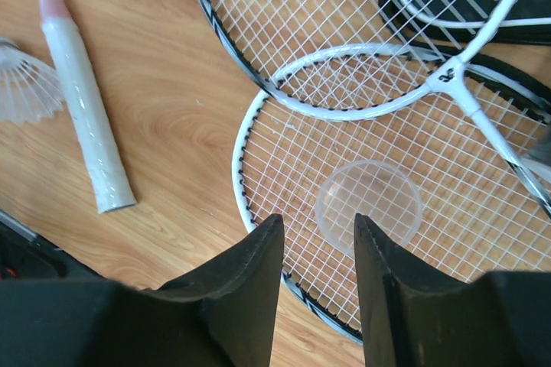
[request] Claim one: the shuttlecock sits left of the slanting white tube. Claim two: the shuttlecock sits right of the slanting white tube. Which claim is true, the second claim or the first claim?
A: the second claim
B: the first claim
[reply] B
[request] To group a napkin with the slanting white tube, which side of the photo, left or right, should it be placed on?
A: left
B: right
[reply] A
[request] Which side of the shuttlecock is its near side to the gripper, right or left, as the camera sees it?
A: right
B: left
[reply] A
[request] Which of the shuttlecock or the slanting white tube survives longer if the picture is cropped downward from its top?
A: the shuttlecock
B: the slanting white tube
[reply] B
